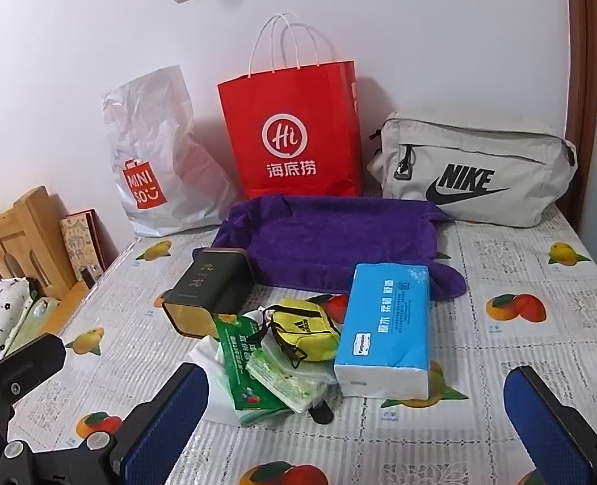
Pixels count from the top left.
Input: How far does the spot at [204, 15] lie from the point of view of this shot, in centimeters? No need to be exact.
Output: 62
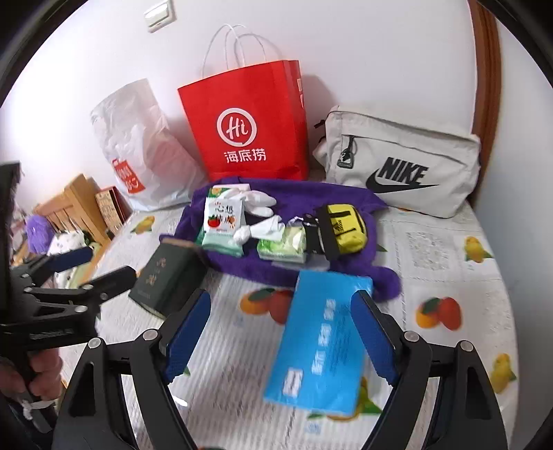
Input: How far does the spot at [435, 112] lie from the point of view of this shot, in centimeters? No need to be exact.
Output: 36
